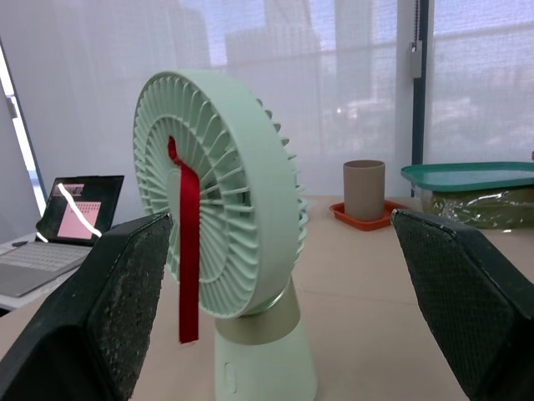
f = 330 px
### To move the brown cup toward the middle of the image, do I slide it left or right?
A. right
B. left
B. left

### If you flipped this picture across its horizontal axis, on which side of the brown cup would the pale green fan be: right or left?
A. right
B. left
B. left

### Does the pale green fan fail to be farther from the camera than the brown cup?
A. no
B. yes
B. yes

